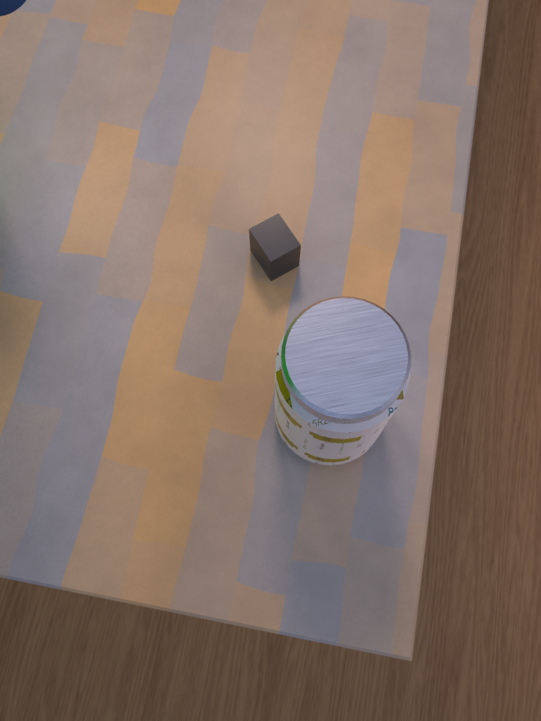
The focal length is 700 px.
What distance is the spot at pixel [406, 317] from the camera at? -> approximately 50.3 cm
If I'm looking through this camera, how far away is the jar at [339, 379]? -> approximately 35.9 cm
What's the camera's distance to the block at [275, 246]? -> approximately 48.6 cm
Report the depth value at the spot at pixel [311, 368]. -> approximately 36.0 cm
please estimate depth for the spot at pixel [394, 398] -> approximately 35.7 cm
